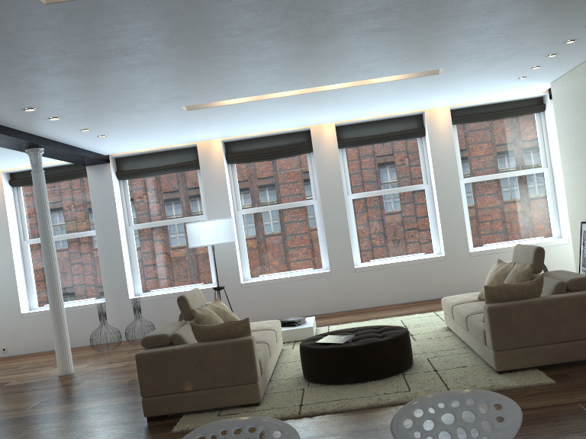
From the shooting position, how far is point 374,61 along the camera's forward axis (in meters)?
6.80

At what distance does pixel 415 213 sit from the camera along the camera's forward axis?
1106 centimetres

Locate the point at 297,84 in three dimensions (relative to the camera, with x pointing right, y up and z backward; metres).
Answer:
(0.05, 1.48, -7.44)

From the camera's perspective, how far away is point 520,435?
13.4ft

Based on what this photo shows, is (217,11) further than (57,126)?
No

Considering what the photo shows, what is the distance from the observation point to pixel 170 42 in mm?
5245

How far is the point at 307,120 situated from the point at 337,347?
15.9 feet

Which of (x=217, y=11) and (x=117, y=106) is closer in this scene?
(x=217, y=11)

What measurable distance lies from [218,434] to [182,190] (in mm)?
9261

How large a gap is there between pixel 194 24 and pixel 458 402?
3.37 m

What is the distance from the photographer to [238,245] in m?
11.2

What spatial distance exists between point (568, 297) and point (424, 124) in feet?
19.3

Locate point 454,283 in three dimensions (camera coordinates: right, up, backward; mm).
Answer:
(2568, -1026, -10687)

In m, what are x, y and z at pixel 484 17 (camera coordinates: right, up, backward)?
(1.62, 1.71, -5.70)

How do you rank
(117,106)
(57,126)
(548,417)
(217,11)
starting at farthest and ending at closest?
(57,126) > (117,106) > (217,11) > (548,417)

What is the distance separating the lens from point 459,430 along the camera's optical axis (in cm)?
435

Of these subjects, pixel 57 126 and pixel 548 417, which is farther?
pixel 57 126

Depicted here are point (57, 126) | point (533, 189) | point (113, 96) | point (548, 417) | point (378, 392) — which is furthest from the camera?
point (533, 189)

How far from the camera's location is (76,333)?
36.2ft

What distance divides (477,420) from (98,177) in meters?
9.70

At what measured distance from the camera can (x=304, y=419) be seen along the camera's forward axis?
5110 millimetres

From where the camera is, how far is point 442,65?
745cm

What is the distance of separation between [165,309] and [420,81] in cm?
552
